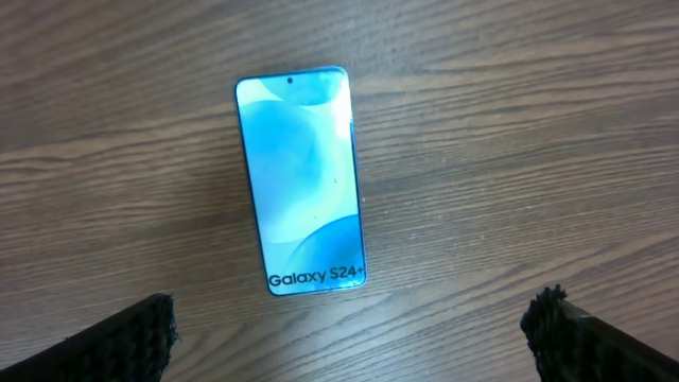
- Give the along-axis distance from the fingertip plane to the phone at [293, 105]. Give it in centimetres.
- 16.0 centimetres
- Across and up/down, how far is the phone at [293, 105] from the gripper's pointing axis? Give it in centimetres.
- 3.1 centimetres left, 2.3 centimetres up
